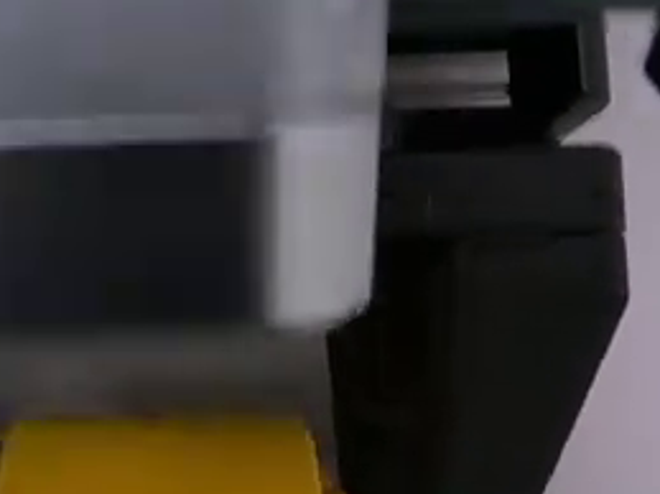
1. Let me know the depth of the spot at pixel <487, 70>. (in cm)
11.3 cm.
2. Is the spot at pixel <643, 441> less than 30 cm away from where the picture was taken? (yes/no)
Yes.
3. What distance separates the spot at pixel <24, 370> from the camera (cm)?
16.1 cm.
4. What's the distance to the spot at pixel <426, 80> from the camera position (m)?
0.111 m.
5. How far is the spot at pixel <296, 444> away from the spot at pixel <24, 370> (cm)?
7.7 cm.
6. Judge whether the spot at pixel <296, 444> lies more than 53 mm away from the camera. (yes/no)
Yes.
